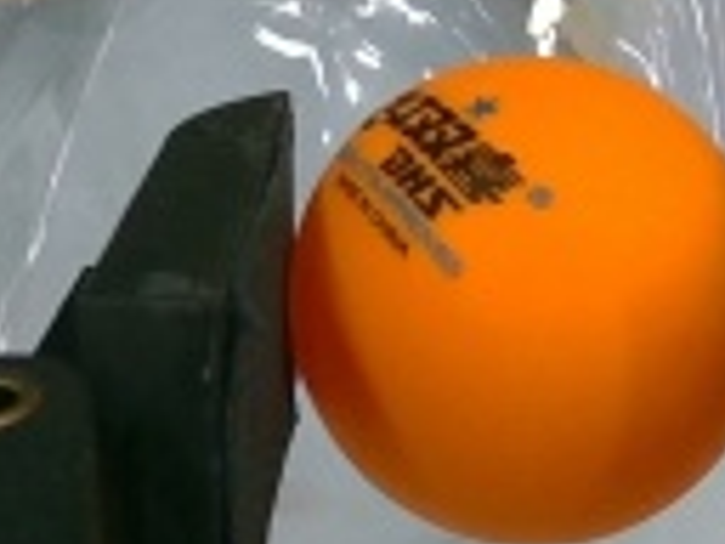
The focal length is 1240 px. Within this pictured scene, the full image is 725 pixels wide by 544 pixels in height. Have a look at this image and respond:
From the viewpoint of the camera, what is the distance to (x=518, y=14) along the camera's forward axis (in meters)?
0.389

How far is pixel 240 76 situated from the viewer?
0.371 m

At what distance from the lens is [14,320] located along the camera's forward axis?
0.334m

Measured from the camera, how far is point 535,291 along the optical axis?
7.1 centimetres

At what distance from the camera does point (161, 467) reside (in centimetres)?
7.3

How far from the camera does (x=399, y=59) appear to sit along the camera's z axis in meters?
0.379

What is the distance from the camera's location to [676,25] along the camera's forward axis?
38.3 centimetres

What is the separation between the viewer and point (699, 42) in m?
0.381

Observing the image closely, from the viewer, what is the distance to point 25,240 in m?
0.344
